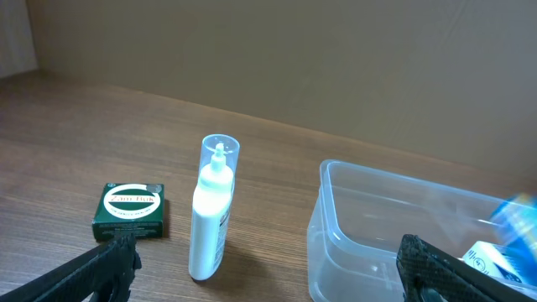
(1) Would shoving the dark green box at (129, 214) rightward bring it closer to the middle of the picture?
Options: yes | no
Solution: yes
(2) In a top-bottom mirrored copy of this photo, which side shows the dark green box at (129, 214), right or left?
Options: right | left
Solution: left
